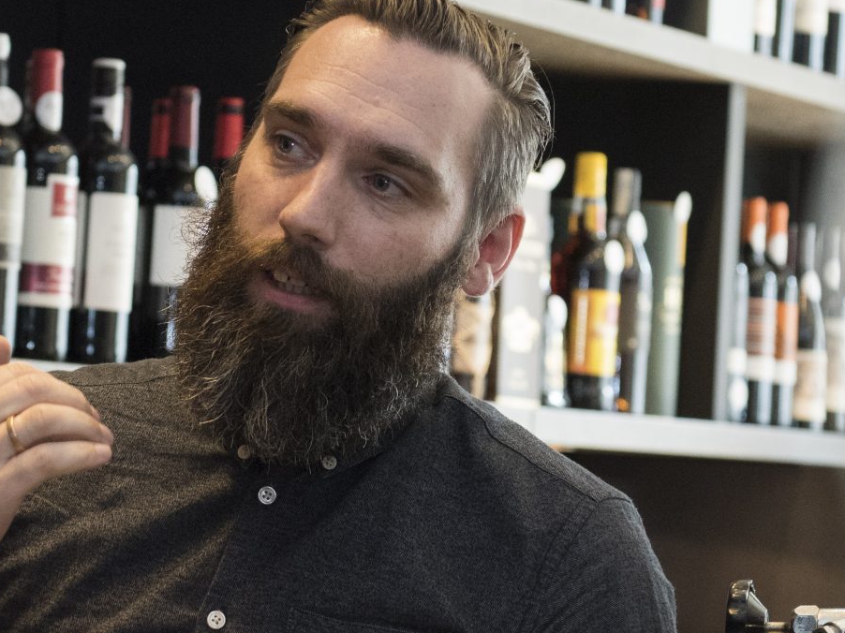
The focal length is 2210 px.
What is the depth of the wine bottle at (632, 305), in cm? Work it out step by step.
Edge pixels: (626, 167), (638, 414)
Actual size ≈ 36.7 cm
Size in the image = √((638 - 626)² + (414 - 167)²) = 247 px
Depth = focal length · actual size / size in the image = 2210 · 36.7 / 247 = 328.4 cm
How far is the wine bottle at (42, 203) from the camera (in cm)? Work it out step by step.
Edge pixels: (58, 50), (42, 358)
Actual size ≈ 33.6 cm
Size in the image = √((58 - 42)² + (358 - 50)²) = 308 px
Depth = focal length · actual size / size in the image = 2210 · 33.6 / 308 = 241.1 cm
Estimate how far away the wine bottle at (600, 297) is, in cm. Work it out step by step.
Edge pixels: (600, 154), (590, 409)
Actual size ≈ 37.1 cm
Size in the image = √((600 - 590)² + (409 - 154)²) = 255 px
Depth = focal length · actual size / size in the image = 2210 · 37.1 / 255 = 321.5 cm
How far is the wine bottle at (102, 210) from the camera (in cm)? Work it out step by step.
Edge pixels: (117, 59), (98, 363)
Actual size ≈ 34.1 cm
Size in the image = √((117 - 98)² + (363 - 59)²) = 305 px
Depth = focal length · actual size / size in the image = 2210 · 34.1 / 305 = 247.1 cm
